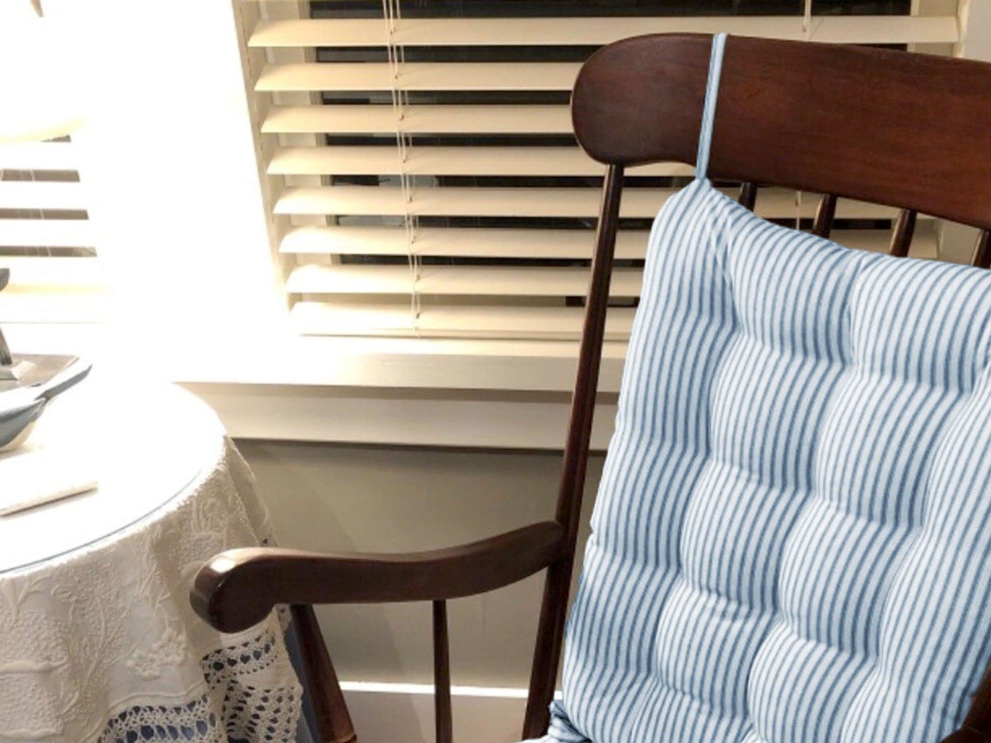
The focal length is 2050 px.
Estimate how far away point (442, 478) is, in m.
2.410
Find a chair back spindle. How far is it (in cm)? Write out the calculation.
Location: (572, 464)
Edges: (533, 734), (616, 165)
Size in pixels = sqrt((616 - 533)^2 + (734 - 165)^2) = 575 px
Actual size ≈ 52.7 cm
Depth = focal length * actual size / size in pixels = 2050 * 52.7 / 575 = 187.9 cm
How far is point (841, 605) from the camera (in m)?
1.694
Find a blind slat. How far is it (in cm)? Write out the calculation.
Location: (598, 27)
Edges: (255, 32), (956, 27)
Size in pixels = sqrt((956 - 255)^2 + (32 - 27)^2) = 701 px
Actual size ≈ 72.7 cm
Depth = focal length * actual size / size in pixels = 2050 * 72.7 / 701 = 212.6 cm
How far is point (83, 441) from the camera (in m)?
2.046
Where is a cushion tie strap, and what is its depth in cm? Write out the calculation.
Location: (710, 106)
Edges: (699, 177), (719, 34)
Size in pixels = sqrt((719 - 699)^2 + (177 - 34)^2) = 144 px
Actual size ≈ 12.6 cm
Depth = focal length * actual size / size in pixels = 2050 * 12.6 / 144 = 179.4 cm
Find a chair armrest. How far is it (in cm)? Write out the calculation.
Location: (364, 575)
Edges: (191, 593), (562, 549)
Size in pixels = sqrt((562 - 191)^2 + (593 - 549)^2) = 374 px
Actual size ≈ 31.5 cm
Depth = focal length * actual size / size in pixels = 2050 * 31.5 / 374 = 172.7 cm
